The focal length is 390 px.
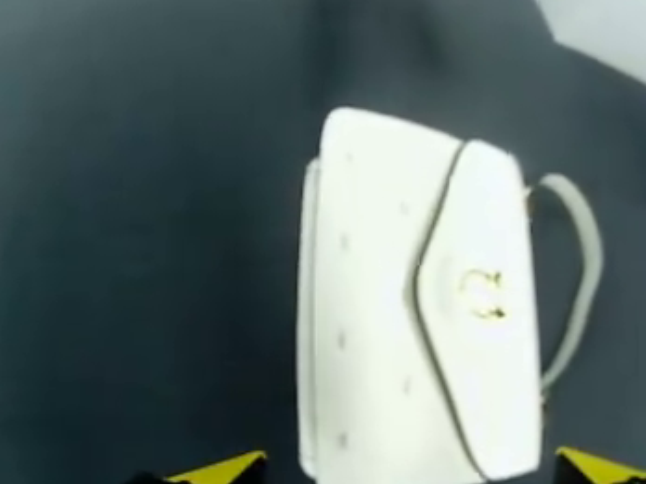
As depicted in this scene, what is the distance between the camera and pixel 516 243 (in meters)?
0.206

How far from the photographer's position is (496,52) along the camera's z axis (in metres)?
0.339

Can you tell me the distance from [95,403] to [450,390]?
205 mm

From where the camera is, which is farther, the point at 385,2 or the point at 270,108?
the point at 385,2

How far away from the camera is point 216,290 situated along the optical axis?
230 millimetres

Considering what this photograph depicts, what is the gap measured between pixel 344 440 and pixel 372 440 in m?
0.013

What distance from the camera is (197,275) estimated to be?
232 mm

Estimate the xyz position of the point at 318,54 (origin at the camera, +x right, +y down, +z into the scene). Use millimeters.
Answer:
(-11, -154, 300)

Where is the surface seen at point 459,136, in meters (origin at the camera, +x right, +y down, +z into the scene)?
(0.103, -0.087, 0.293)

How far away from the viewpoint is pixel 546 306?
0.256 m

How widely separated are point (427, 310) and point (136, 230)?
18.4cm

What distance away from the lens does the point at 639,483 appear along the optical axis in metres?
0.052

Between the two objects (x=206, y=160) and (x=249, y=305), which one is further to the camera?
(x=206, y=160)

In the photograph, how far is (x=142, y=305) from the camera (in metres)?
0.222

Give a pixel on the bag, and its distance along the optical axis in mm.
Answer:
(418, 331), 179 mm

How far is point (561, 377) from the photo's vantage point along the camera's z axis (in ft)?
0.785

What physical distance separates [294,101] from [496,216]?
0.166 m

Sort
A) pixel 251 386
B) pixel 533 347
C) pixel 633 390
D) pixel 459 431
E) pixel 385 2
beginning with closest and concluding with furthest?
pixel 459 431
pixel 533 347
pixel 251 386
pixel 633 390
pixel 385 2
